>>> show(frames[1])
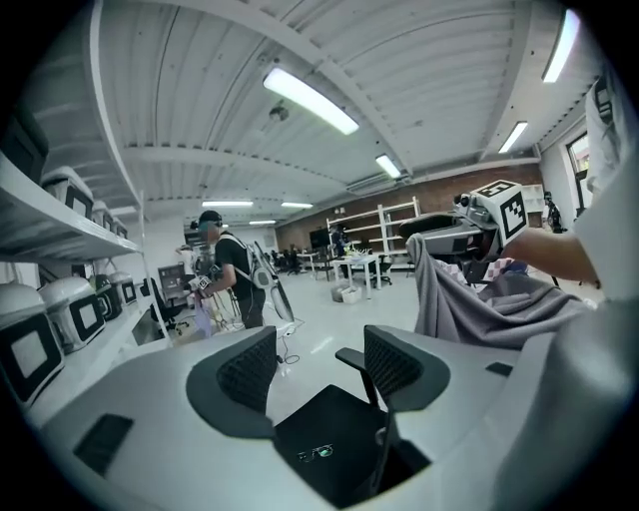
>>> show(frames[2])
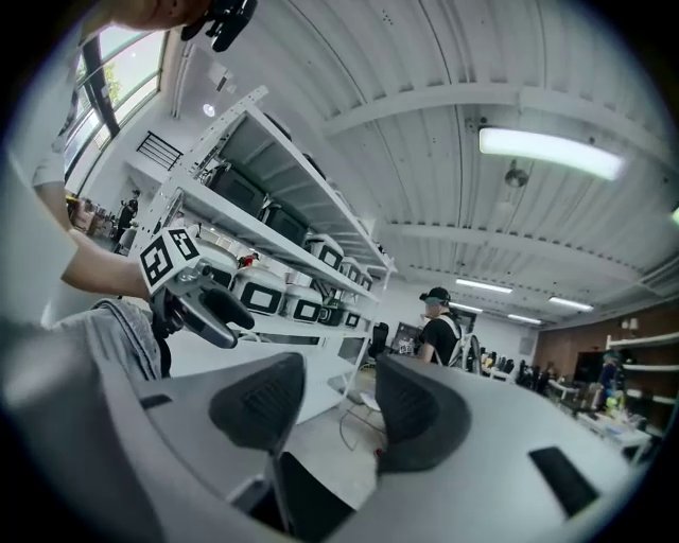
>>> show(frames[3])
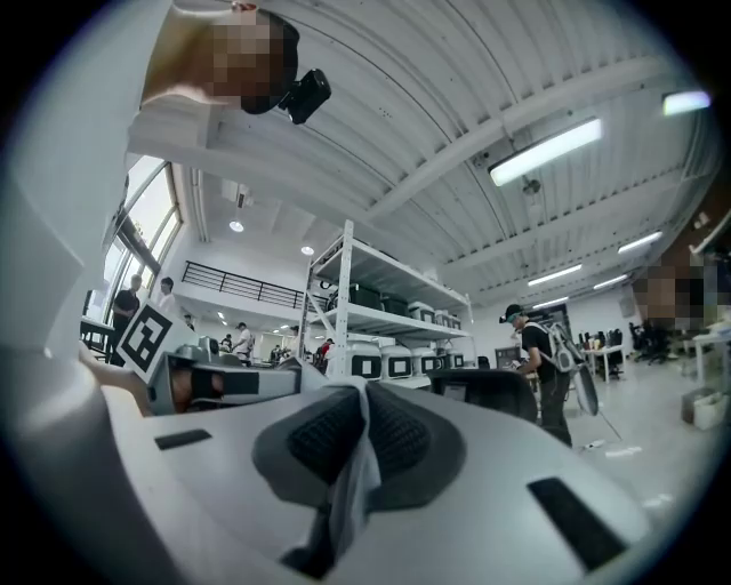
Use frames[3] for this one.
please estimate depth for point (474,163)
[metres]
1.33m

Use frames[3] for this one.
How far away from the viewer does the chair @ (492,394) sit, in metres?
0.33m

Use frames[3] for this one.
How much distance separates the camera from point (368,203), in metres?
1.97m

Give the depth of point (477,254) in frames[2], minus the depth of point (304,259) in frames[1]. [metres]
-3.28m

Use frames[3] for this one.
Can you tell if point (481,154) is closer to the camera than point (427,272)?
yep

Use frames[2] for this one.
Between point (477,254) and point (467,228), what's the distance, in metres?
0.82m

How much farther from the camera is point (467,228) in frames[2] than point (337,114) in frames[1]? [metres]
0.80m

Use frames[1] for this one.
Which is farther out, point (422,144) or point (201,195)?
point (201,195)

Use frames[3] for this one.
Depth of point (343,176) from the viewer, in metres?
1.62m

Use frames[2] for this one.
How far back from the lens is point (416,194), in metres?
1.93m

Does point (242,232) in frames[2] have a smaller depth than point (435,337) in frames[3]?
yep

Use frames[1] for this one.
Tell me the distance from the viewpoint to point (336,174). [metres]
3.63m

